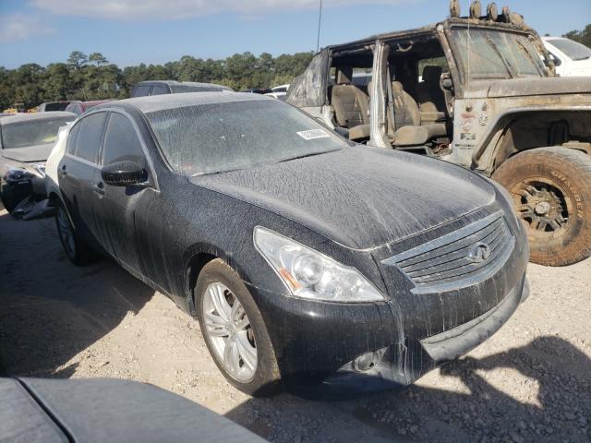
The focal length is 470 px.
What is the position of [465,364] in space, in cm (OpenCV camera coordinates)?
(97, 81, 269)

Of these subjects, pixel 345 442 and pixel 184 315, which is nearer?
pixel 345 442

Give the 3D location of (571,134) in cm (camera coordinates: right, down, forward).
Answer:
(248, -78, 426)

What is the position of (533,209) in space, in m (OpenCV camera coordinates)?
(2.03, -0.11, 4.05)

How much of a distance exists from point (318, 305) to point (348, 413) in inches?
28.3

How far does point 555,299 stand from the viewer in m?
3.38

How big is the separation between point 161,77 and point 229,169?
169 ft

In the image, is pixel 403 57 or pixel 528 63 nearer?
pixel 528 63

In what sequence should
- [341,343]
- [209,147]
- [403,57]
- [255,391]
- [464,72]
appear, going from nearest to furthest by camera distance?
[341,343], [255,391], [209,147], [464,72], [403,57]

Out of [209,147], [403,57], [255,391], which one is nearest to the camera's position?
[255,391]

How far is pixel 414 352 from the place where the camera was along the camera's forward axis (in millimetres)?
2127

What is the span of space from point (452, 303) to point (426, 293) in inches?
6.1

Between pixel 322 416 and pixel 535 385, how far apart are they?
113 cm

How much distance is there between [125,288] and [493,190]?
3.12m

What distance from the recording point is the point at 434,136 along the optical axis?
5660 millimetres

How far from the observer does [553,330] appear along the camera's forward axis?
297cm

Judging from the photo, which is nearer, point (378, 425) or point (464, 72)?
point (378, 425)

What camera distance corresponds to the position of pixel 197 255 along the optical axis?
2625mm

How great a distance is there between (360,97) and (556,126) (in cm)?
259

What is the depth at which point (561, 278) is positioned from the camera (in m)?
3.72

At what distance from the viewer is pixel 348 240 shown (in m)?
2.20

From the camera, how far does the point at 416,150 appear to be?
18.4 feet

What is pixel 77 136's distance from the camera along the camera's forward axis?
4445 millimetres
